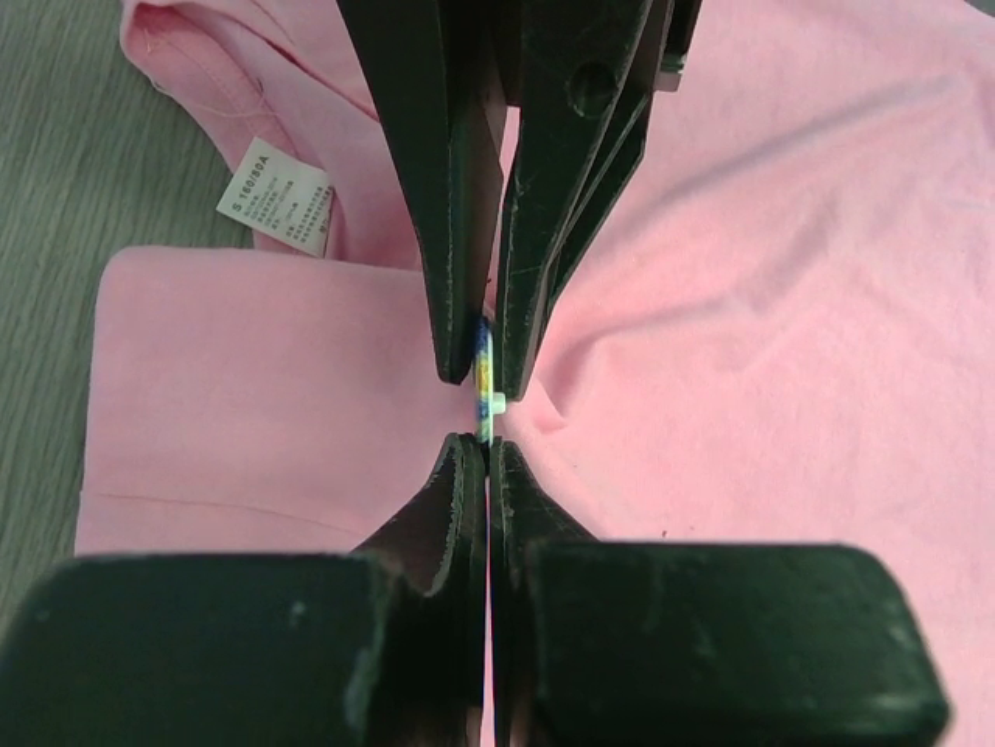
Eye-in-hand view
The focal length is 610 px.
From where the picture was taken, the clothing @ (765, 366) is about 10.8 in away.
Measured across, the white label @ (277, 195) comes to 1.5 in.
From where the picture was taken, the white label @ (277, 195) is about 9.0 in away.
